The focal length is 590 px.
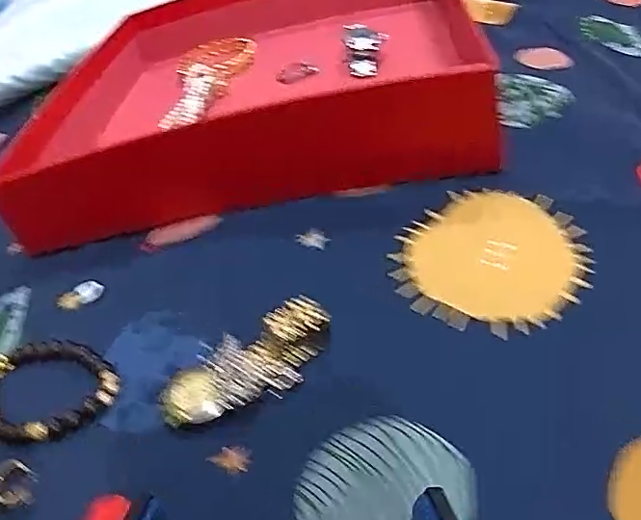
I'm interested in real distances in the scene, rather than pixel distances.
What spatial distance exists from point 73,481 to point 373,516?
10.6 cm

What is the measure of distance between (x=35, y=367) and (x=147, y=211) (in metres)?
0.087

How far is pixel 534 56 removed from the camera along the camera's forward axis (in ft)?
1.039

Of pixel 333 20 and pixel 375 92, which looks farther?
pixel 333 20

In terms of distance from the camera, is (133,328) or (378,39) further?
(378,39)

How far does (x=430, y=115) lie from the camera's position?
0.227 metres

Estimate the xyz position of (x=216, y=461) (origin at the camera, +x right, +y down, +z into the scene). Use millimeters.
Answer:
(-32, 63, 177)

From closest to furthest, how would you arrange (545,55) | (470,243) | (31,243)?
(470,243) < (31,243) < (545,55)

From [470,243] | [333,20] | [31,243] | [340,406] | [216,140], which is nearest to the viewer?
[340,406]

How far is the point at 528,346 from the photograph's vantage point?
0.179 metres

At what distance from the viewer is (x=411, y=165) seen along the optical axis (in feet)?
0.800

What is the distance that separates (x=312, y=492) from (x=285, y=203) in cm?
13.4

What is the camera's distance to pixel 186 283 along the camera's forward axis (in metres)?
0.240

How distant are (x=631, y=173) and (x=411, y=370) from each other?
0.132 meters

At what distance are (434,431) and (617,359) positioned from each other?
2.46 inches

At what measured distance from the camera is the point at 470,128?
23.0 centimetres

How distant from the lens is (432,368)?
18.2 cm

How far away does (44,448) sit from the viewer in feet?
0.645

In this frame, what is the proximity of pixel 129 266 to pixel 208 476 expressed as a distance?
0.118 meters

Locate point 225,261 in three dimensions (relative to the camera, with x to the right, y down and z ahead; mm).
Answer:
(-39, 0, 242)

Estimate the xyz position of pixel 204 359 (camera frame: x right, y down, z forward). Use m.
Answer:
(-0.041, 0.035, 0.209)

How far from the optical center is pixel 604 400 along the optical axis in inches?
6.24

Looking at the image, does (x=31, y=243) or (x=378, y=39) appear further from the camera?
(x=378, y=39)
